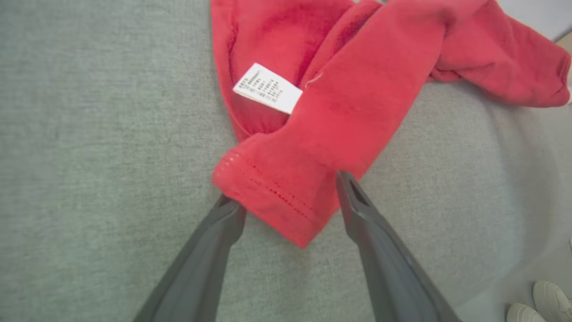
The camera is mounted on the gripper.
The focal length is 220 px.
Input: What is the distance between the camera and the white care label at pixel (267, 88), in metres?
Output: 0.125 m
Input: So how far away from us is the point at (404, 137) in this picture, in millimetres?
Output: 172 mm
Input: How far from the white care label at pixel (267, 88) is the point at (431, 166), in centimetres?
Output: 14.4 cm
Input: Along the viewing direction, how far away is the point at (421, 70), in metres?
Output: 0.148 m
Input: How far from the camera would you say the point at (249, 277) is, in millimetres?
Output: 107 mm
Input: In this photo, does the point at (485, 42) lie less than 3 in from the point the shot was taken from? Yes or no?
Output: no
